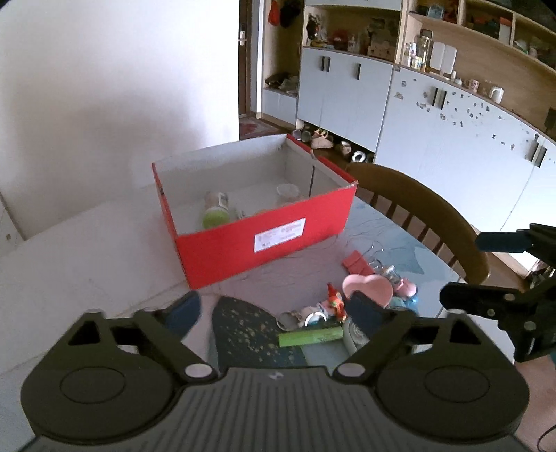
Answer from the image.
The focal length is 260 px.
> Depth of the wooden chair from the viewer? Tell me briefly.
It's about 53.0 cm away.
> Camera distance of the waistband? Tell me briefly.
I don't see any waistband in this image.
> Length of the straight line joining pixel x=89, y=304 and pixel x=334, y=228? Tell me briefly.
roughly 40.2 cm
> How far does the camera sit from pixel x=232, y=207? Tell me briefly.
About 47.0 cm.
